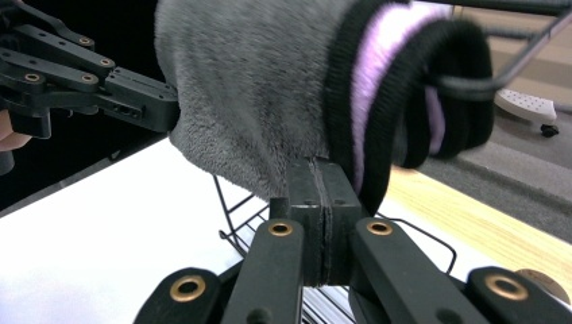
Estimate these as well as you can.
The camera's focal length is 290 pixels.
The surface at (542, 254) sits 0.336 m from the camera.
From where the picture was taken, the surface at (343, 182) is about 0.091 m away.
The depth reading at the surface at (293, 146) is 0.139 m.
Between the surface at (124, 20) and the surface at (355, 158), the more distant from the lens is the surface at (124, 20).
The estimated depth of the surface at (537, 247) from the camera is 0.342 m.
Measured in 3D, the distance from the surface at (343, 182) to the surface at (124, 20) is 1.347 m.
